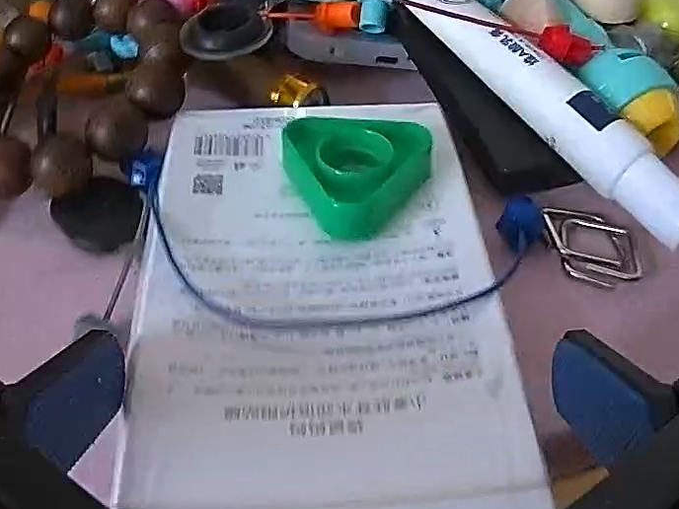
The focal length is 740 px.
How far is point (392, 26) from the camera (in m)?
0.261
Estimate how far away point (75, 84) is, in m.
0.258
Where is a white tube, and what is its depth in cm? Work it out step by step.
Location: (612, 157)
Edge pixels: (540, 135), (586, 88)
Size in pixels = √((586 − 540)² + (135 − 88)²) = 66 px
Actual size ≈ 1.9 cm
Distance = focal length × actual size / size in pixels = 740 × 1.9 / 66 = 21.3 cm
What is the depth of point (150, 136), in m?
0.227
